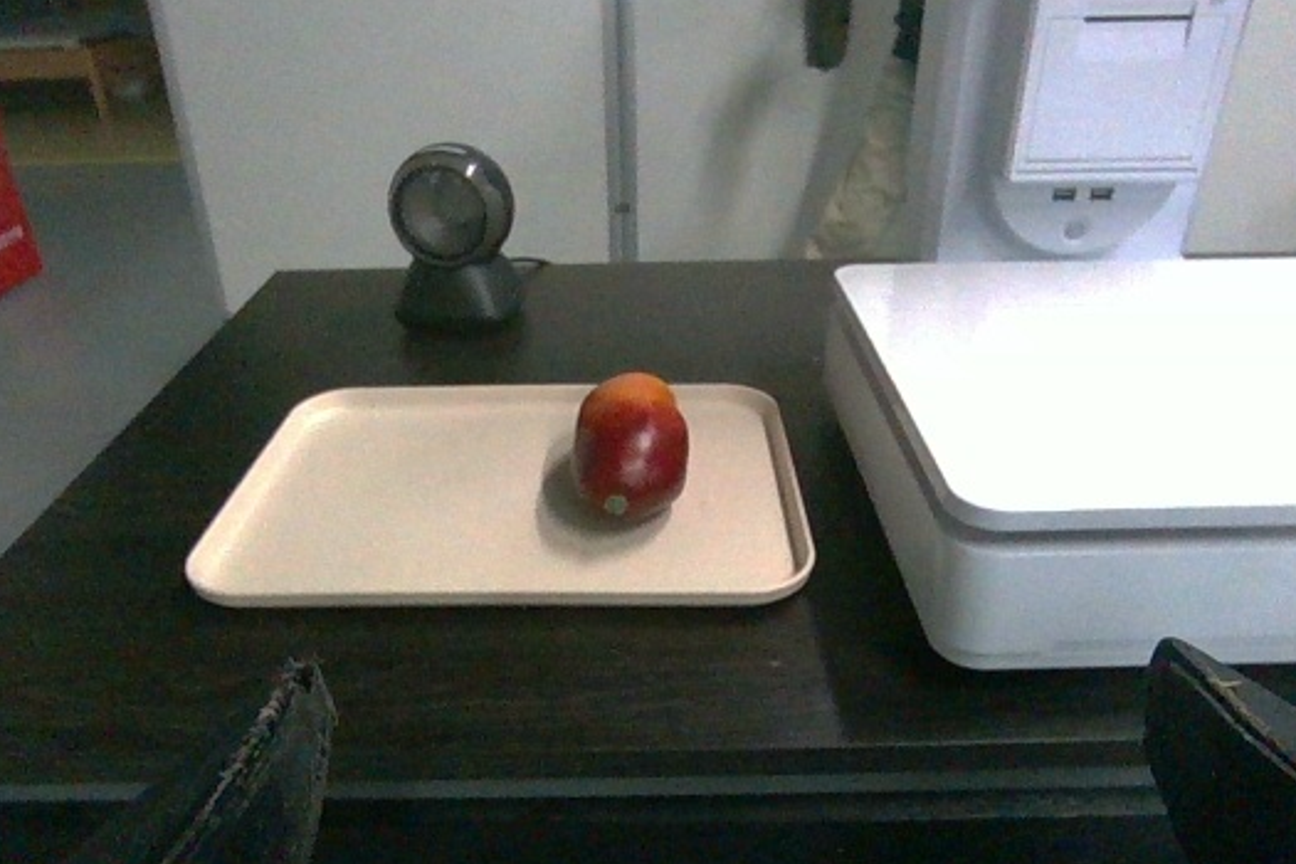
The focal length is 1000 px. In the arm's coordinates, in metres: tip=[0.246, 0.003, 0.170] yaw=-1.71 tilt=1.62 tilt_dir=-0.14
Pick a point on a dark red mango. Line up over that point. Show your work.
Dark red mango: at (633, 448)
Going straight down, the gripper lands: below the image
Offset right in the image ~ -0.013 m
Offset up in the image ~ 0.367 m
Image right, in the arm's axes = (cos(yaw), sin(yaw)) = (cos(-1.71), sin(-1.71)) = (-0.139, -0.990)
Image up, in the arm's axes = (-sin(yaw), cos(yaw)) = (0.990, -0.139)
Move = offset right * image right + offset up * image up = -0.013 * (-0.139, -0.990) + 0.367 * (0.990, -0.139) = (0.365, -0.038) m
Target = tip + move = (0.246, 0.003) + (0.365, -0.038) = (0.611, -0.035) m
Distance to move = sqrt(0.365**2 + (-0.038)**2) = 0.367 m
Lined up before moving (within 0.02 m)? 0.367 >= 0.02, so no
